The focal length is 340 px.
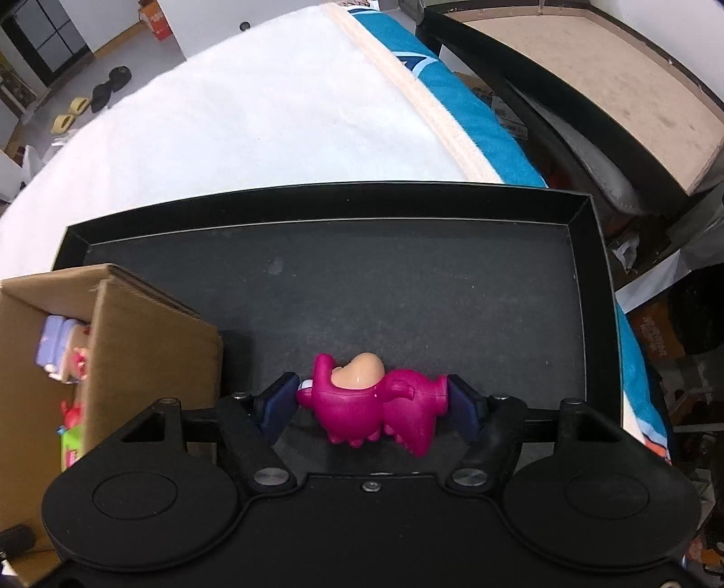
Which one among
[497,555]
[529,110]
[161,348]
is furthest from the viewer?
[529,110]

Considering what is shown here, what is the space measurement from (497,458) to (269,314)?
6.24 inches

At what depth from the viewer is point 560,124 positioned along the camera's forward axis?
25.0 centimetres

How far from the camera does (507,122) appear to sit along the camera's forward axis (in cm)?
55.8

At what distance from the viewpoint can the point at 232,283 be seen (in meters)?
0.201

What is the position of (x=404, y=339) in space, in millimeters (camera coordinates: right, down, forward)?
(17, 22, 181)

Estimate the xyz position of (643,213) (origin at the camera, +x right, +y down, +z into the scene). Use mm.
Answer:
(242, -76, 221)

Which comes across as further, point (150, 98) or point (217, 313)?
point (150, 98)

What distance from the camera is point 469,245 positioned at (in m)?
0.193

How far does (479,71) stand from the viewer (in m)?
0.307

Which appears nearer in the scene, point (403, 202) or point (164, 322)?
point (164, 322)

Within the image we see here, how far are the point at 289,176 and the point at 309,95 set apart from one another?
0.294 feet

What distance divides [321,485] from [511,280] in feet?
0.542

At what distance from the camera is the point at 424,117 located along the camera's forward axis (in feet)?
0.739

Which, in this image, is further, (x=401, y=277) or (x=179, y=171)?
(x=179, y=171)

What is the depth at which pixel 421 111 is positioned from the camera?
0.227 meters

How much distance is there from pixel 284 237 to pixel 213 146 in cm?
12.7

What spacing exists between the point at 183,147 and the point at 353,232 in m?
0.195

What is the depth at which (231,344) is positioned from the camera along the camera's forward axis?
18.9 cm

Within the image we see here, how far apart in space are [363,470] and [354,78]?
294 millimetres

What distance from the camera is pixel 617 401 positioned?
0.132 metres

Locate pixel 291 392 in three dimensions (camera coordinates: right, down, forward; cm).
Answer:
(-3.1, 3.6, 12.4)

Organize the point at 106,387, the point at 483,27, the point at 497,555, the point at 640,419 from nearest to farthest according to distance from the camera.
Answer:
the point at 497,555, the point at 106,387, the point at 640,419, the point at 483,27
